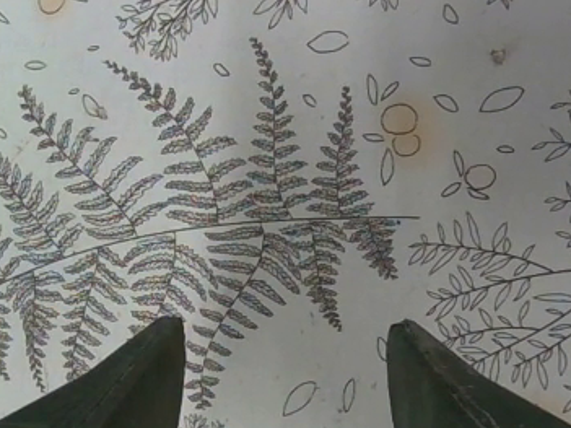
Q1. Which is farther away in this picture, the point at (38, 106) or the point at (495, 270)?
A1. point at (38, 106)

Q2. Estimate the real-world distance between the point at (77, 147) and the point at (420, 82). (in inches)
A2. 3.8

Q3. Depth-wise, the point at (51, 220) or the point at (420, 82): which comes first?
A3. point at (420, 82)

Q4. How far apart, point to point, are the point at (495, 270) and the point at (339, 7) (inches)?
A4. 3.0

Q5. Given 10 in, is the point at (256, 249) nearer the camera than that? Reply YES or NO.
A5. YES

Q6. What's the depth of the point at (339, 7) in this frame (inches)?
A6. 7.1

